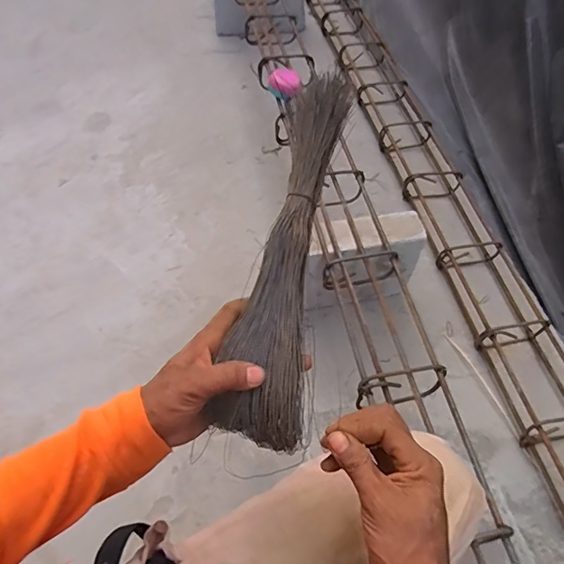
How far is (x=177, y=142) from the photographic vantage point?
1288 mm

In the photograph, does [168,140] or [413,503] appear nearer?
[413,503]

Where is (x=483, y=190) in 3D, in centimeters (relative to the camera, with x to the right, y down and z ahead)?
(63.2, -28.7, 147.6)

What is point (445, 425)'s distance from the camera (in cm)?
88.8

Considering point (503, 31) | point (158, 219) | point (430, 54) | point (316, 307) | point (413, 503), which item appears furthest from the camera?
point (430, 54)

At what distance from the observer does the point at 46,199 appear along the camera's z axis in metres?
1.165

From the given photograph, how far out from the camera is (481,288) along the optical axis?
1074mm

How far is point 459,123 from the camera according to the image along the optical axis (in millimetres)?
1631

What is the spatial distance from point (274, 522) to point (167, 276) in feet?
2.182

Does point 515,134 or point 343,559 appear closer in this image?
point 343,559

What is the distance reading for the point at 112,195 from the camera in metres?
1.180

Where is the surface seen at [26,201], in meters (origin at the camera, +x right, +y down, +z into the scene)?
(-0.631, -0.200, 1.162)

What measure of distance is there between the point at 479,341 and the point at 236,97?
3.257ft

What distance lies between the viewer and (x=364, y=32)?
1.729m

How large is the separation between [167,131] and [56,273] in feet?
1.695

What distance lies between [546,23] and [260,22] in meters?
0.808

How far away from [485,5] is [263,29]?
81.6 centimetres

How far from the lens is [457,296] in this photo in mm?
1049

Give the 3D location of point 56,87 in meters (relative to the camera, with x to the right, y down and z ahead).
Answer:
(-0.677, -0.586, 1.417)

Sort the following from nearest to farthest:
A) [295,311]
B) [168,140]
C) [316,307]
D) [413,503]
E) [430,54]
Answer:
[413,503] < [295,311] < [316,307] < [168,140] < [430,54]

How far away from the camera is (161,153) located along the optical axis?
126.4 centimetres

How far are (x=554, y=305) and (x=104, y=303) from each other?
3.569ft

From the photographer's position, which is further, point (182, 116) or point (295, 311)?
point (182, 116)
